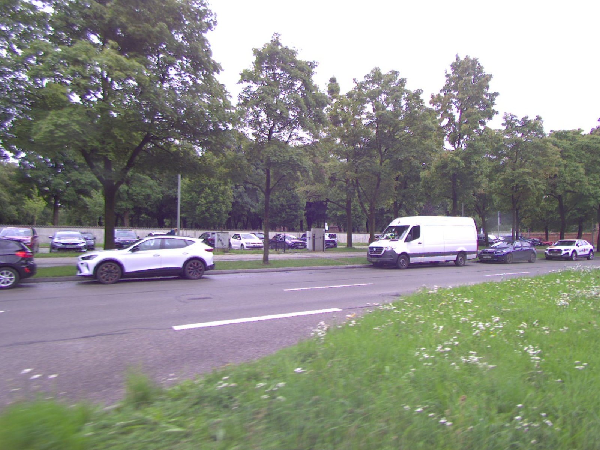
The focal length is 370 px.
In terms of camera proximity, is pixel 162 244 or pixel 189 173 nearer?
pixel 162 244

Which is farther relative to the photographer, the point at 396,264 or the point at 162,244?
the point at 396,264

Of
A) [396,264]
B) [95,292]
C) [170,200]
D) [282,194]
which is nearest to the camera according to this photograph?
[95,292]

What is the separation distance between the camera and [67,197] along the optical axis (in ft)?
144

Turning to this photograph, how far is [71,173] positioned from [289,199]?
2683 cm

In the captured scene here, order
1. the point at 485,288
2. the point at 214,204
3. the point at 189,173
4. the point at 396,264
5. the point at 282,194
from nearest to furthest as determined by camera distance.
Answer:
1. the point at 485,288
2. the point at 189,173
3. the point at 396,264
4. the point at 214,204
5. the point at 282,194

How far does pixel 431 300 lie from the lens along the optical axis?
6439mm

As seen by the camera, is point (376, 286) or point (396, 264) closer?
point (376, 286)

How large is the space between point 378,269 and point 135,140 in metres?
11.9

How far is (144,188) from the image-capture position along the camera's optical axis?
54.0m

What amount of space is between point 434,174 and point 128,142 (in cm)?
1891

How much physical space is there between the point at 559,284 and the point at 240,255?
1546 centimetres

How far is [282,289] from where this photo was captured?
376 inches

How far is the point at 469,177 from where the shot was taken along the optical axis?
23419 mm

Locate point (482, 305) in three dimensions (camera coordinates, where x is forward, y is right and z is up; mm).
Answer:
(5849, 2906, -1228)

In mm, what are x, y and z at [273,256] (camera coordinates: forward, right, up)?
(19649, -1409, -1608)

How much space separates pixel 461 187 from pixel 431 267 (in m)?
8.92

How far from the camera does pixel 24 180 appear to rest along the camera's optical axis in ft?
155

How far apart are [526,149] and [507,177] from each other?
2383 millimetres

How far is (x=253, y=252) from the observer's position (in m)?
22.7

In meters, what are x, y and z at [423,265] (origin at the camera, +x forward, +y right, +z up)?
(18.20, 6.13, -1.93)

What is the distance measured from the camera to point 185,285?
10562 millimetres

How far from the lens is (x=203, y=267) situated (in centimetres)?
1325
